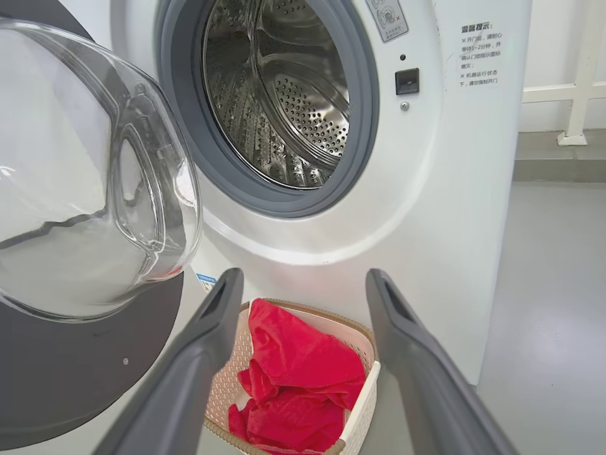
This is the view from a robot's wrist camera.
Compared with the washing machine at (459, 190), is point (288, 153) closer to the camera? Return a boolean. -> False
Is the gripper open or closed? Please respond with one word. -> Open
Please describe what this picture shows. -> A two-fingered gripper is positioned before a white front-loading washing machine with its door open, above a basket holding red fabric.
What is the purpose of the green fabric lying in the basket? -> The fabric is red, not green.
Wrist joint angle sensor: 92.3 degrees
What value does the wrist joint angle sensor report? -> The wrist joint angle sensor reports 92.3 degrees.
